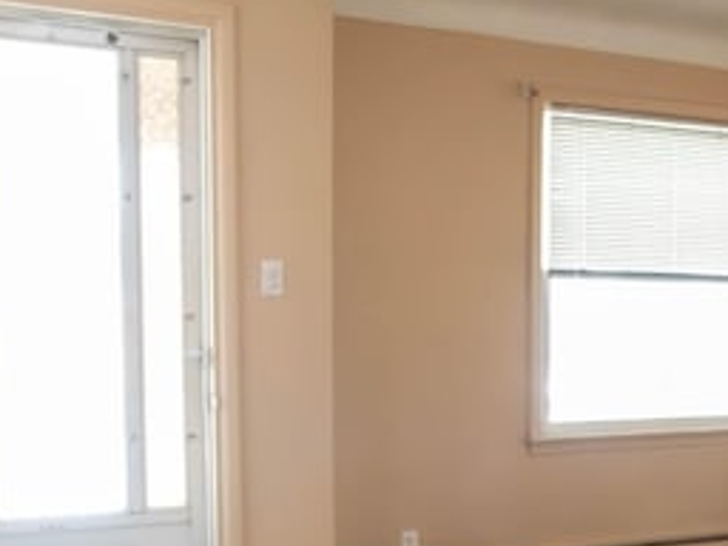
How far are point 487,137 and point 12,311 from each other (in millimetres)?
2135

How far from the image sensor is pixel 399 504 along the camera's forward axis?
14.8 feet

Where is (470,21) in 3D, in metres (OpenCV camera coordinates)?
(0.46, -1.04, 4.75)

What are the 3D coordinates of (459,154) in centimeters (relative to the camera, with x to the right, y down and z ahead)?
(41, -49, 471)

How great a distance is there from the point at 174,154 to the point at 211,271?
0.42 meters

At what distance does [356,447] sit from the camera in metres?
4.45

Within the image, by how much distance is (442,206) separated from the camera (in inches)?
184

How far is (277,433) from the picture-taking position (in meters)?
3.83

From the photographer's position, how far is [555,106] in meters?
4.91

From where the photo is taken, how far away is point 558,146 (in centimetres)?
492

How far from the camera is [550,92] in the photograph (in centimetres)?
488

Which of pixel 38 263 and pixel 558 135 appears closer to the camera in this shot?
pixel 38 263

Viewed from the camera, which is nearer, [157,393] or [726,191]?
[157,393]

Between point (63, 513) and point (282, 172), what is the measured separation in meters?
1.38

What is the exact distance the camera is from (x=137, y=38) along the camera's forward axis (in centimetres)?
384

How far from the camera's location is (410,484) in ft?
14.9

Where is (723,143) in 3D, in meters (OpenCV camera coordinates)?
(1.74, -0.61, 5.31)

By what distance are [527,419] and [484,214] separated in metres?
0.92

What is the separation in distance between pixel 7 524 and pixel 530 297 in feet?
7.82

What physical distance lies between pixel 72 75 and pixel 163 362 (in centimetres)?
98

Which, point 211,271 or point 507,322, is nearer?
point 211,271
